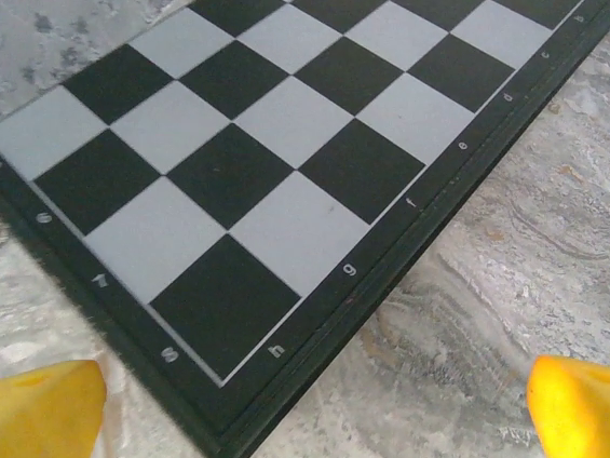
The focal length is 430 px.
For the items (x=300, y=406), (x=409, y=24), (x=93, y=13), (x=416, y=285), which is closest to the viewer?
(x=300, y=406)

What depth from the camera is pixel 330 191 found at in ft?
0.58

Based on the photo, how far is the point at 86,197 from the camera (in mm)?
175

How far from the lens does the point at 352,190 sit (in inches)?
6.92

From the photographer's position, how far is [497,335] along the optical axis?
0.620 feet

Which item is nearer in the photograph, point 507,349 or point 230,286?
point 230,286

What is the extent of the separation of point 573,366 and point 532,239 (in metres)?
0.15

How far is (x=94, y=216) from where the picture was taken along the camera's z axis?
170mm

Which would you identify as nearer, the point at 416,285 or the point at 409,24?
the point at 416,285

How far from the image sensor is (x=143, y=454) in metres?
0.17

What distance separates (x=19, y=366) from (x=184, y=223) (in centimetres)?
9.9

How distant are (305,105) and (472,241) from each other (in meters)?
0.11

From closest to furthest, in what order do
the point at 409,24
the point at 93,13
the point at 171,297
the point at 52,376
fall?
the point at 52,376 < the point at 171,297 < the point at 409,24 < the point at 93,13

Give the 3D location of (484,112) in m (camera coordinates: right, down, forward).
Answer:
(0.084, -0.054, 0.195)

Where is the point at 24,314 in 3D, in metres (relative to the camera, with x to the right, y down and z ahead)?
(-0.129, 0.039, 0.194)

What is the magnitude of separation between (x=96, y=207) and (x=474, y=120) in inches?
6.68

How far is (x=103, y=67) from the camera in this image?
8.21 inches

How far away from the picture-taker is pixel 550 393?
0.09 meters

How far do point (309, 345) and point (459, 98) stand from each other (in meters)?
0.14

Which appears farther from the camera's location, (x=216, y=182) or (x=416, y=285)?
(x=416, y=285)

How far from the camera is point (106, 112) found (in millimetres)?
195

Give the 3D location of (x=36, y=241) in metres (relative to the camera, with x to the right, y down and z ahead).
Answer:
(-0.106, 0.005, 0.166)

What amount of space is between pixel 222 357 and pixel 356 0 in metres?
0.20
